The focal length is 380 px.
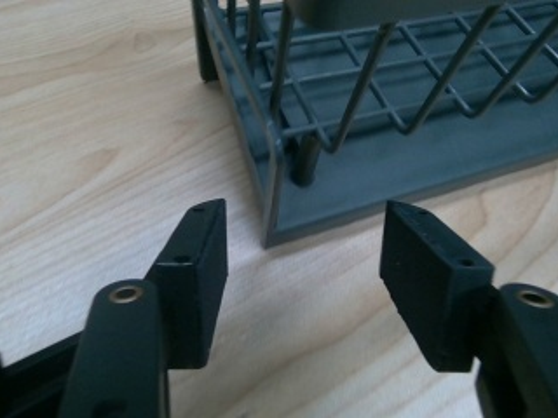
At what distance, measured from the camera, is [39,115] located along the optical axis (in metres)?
0.162

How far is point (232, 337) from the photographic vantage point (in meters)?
0.131

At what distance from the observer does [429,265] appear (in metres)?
0.078

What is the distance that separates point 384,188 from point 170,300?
0.342 feet

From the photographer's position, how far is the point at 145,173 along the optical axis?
0.513ft

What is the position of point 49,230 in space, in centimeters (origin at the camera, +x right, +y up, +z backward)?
(-8.6, -0.8, -13.9)

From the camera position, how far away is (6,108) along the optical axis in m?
0.162

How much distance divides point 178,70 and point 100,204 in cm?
8.0

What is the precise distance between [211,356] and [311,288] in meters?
0.043

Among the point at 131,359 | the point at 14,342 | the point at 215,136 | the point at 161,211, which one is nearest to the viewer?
the point at 131,359

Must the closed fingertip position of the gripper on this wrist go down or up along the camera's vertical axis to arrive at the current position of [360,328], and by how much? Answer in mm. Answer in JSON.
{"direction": "down", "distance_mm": 36}

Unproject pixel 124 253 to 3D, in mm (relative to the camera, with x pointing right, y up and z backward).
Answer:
(-58, -17, -139)

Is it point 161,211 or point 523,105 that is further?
point 523,105

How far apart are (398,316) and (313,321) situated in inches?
1.29

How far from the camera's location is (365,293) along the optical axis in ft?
0.476

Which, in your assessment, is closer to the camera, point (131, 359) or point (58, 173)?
point (131, 359)

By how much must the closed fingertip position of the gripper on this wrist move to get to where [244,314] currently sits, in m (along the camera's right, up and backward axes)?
(-0.019, -0.030, -0.021)

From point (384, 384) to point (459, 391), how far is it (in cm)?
2.7

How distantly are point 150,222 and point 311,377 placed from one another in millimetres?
82

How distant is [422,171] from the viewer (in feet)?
0.516

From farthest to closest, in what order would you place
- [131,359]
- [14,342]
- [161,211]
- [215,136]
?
1. [215,136]
2. [161,211]
3. [14,342]
4. [131,359]

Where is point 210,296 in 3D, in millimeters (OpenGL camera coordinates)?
(-15, -19, -81)

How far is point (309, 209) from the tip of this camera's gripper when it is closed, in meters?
0.031

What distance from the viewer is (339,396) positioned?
127 mm

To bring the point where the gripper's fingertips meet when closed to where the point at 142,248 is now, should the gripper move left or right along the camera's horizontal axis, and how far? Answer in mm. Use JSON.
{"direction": "left", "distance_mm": 58}

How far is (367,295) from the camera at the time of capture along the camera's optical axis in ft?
0.475

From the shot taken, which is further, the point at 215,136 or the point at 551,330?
the point at 215,136
